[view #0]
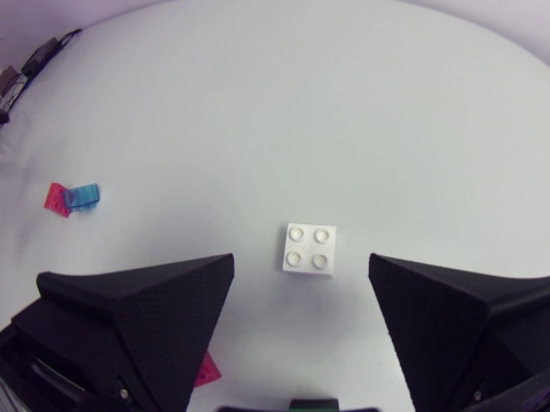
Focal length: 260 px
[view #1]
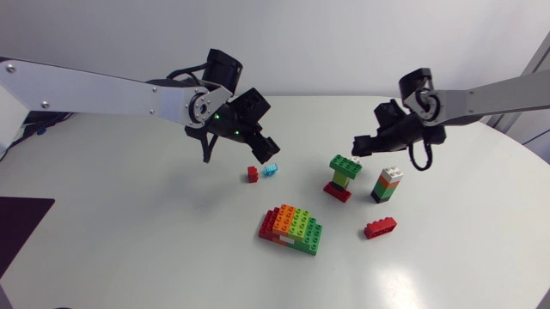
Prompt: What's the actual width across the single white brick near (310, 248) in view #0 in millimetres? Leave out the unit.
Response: 32

